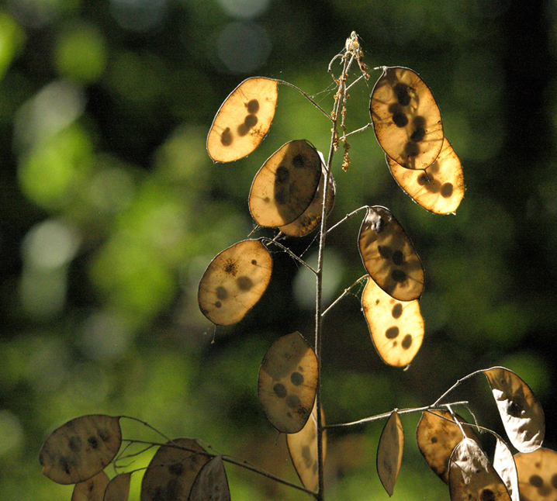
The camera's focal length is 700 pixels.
**Along the viewing direction, how far away is the thin branch at x=389, y=415?**
The camera is separated from the thin branch at x=389, y=415 by 31.0cm.

**Measure the plant stem at x=228, y=461 to the thin branch at x=389, y=415, straight line.**
The distance separating the plant stem at x=228, y=461 and the thin branch at x=389, y=415 is roughly 7.3cm.

**From the camera, how far is the oval seed pod at x=406, y=118?**
In this image, the depth of the oval seed pod at x=406, y=118 is roughly 28.4cm.

**Less than 20cm between the lens and the plant stem at x=228, y=461?**
no

**Is it more than 50cm from the camera to pixel x=269, y=190?**
no

